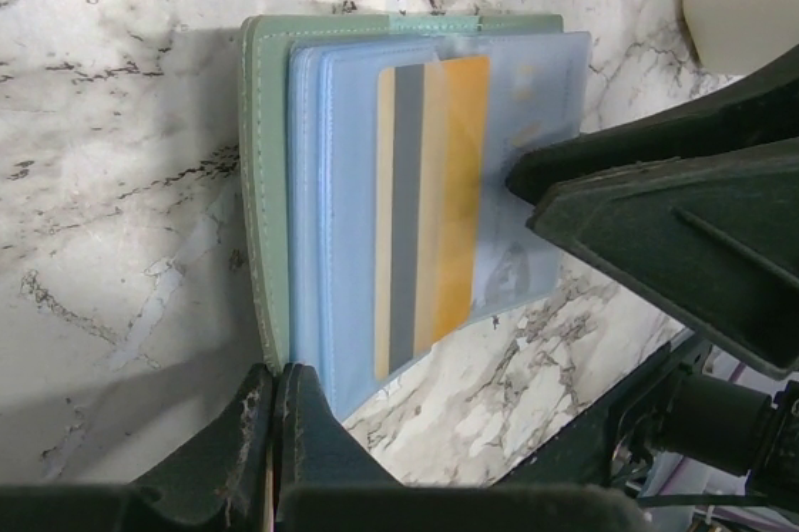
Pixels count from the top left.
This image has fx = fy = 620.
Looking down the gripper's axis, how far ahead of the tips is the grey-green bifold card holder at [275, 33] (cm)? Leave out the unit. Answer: 3.7
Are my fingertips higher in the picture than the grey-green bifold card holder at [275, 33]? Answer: no
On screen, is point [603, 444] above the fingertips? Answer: no
